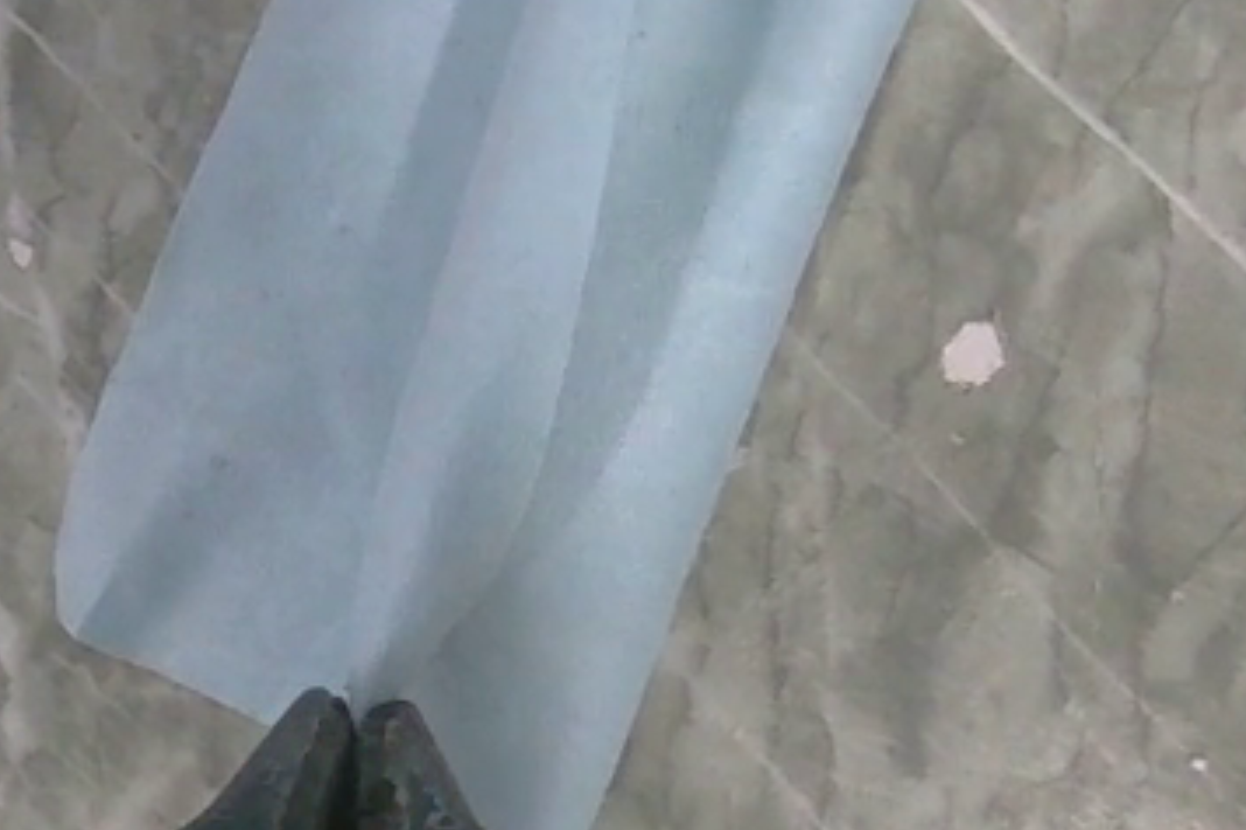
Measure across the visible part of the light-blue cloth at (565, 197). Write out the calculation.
True size ~ 6.8 cm
Edges: (243, 70), (793, 288)
Apparent size = sqrt((793 - 243)**2 + (288 - 70)**2) = 592 px
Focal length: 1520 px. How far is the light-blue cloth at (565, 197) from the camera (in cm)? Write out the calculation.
Depth = focal length * true size / apparent size = 1520 * 6.8 / 592 = 17.5 cm
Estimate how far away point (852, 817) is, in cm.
17.1
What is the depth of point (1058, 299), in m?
0.17
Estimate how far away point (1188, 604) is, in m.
0.17
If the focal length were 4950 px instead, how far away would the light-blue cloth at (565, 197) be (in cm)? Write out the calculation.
Depth = focal length * true size / apparent size = 4950 * 6.8 / 592 = 56.9 cm
